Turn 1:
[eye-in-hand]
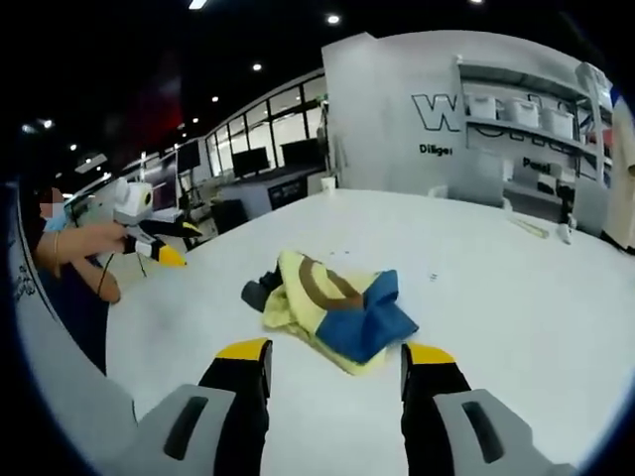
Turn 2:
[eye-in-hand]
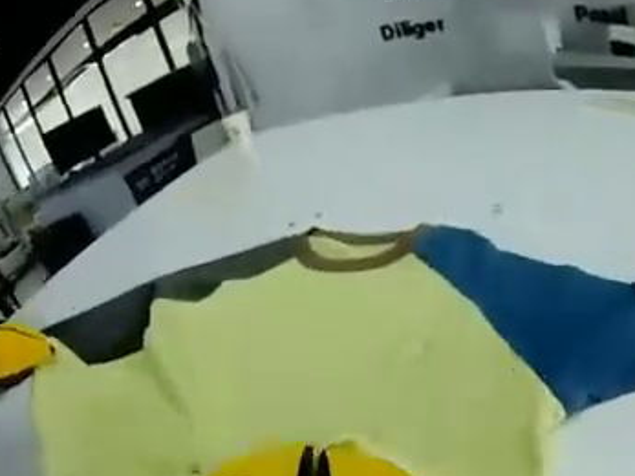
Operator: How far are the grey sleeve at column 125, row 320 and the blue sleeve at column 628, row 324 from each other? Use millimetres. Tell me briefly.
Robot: Estimated: 417 mm.
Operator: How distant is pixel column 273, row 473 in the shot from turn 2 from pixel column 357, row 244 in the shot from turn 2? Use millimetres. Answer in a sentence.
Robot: It's about 244 mm.
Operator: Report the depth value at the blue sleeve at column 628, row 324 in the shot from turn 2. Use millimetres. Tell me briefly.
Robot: 165 mm from the camera.
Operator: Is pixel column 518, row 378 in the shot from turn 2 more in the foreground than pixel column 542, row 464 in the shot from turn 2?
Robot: No.
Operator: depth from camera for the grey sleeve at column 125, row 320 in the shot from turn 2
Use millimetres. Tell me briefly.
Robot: Somewhere near 350 mm.
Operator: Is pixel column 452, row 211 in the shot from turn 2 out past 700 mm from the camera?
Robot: No.
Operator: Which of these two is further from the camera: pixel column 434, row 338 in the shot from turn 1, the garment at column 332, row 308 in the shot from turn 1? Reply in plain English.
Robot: The garment at column 332, row 308 in the shot from turn 1, I'd say.
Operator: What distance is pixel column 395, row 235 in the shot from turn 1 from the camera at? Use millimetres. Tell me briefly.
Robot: Somewhere near 526 mm.
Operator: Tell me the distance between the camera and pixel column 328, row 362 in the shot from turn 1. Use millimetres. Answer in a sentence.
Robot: The depth is 242 mm.
